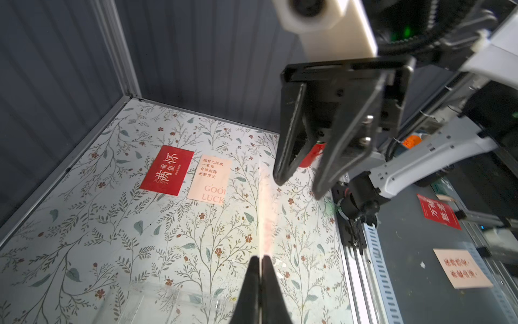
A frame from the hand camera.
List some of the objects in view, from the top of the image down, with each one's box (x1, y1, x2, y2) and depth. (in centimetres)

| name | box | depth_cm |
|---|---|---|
| red card | [140, 146, 194, 196] | 49.2 |
| pink card | [187, 155, 232, 205] | 50.5 |
| red card | [417, 194, 462, 230] | 66.8 |
| pink card | [434, 249, 493, 289] | 54.8 |
| clear plastic box | [94, 283, 236, 324] | 33.8 |

